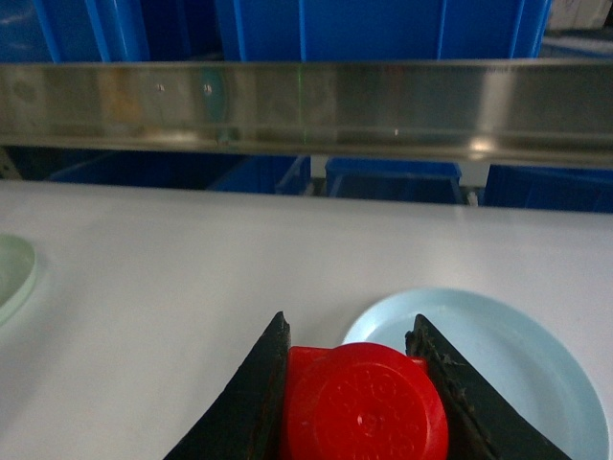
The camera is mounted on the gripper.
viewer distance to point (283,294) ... 15.1 inches
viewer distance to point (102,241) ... 18.4 inches
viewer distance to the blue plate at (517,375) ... 11.6 inches
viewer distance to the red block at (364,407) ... 2.6 inches
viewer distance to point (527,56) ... 14.0 inches
